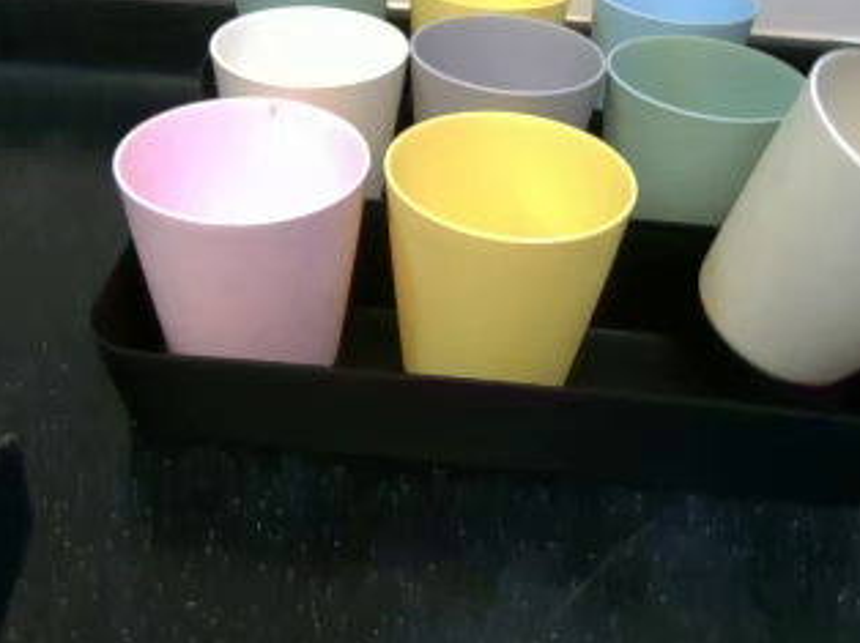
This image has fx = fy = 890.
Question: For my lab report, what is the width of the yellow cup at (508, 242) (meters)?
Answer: Close to 0.066 meters.

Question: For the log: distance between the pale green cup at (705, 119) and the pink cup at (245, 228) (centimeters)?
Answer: Straight line: 16.8 centimeters.

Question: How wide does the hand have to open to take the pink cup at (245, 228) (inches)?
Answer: Probably around 2.6 inches.

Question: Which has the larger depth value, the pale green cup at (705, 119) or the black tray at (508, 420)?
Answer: The pale green cup.

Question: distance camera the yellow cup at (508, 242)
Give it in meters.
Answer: Close to 0.239 meters.

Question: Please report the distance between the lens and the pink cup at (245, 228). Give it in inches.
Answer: That's 9.4 inches.

